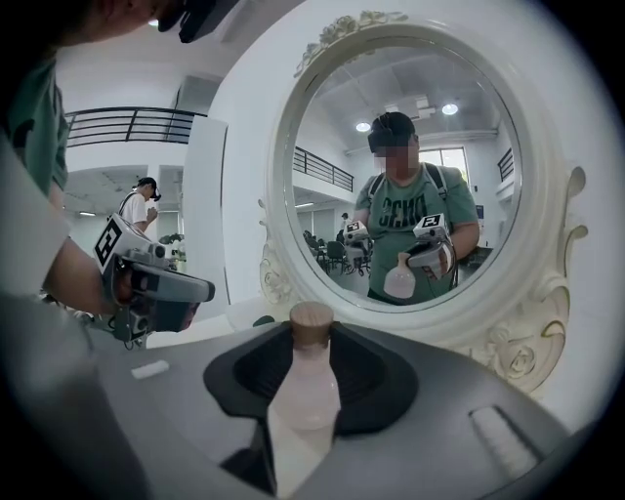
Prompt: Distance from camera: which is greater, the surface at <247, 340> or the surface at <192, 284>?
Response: surface at <192, 284>

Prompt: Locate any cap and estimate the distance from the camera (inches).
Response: <312, 323>, 3.8 in

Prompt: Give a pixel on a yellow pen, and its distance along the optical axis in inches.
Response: Can't see any yellow pen.

